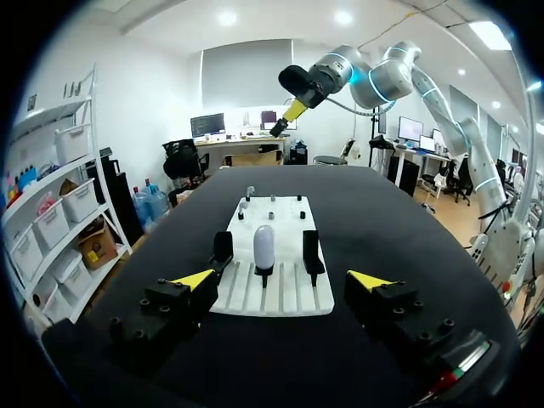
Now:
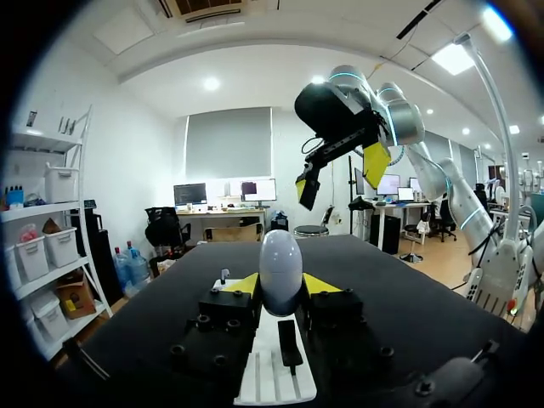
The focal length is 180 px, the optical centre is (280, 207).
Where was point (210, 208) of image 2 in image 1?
[228, 137]
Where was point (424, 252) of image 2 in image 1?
[437, 207]
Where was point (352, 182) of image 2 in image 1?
[374, 119]
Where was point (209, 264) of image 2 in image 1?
[229, 188]
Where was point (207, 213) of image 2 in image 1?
[226, 142]
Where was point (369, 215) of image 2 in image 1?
[388, 155]
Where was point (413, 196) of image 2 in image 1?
[434, 148]
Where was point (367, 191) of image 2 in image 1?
[389, 131]
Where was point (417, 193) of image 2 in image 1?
[439, 146]
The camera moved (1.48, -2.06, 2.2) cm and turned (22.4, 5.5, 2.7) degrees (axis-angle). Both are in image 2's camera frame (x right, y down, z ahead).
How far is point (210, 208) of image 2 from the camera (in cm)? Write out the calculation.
In image 1: (228, 137)
Lens distortion: too large to triangulate
Depth ≈ 237.1 cm
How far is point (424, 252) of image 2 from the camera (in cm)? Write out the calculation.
In image 1: (437, 207)
Lens distortion: too large to triangulate
Depth ≈ 193.5 cm
